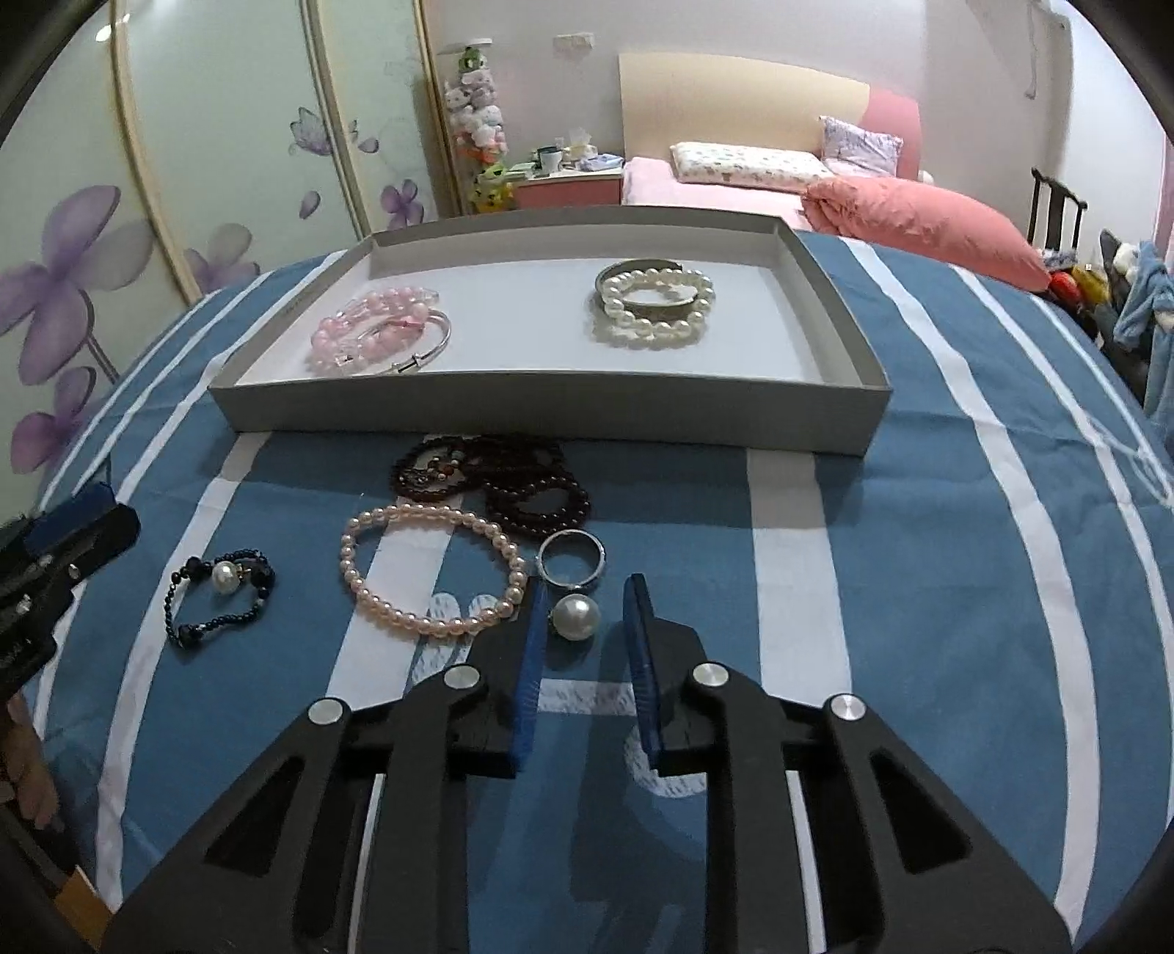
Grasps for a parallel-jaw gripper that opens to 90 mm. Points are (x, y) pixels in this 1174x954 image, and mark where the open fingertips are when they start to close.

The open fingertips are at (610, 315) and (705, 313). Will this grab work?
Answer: No

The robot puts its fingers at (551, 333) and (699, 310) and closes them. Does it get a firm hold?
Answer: No

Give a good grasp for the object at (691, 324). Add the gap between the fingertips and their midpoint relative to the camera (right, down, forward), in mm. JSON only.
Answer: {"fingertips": [[580, 306], [718, 292]], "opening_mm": 80, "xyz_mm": [36, -99, 236]}

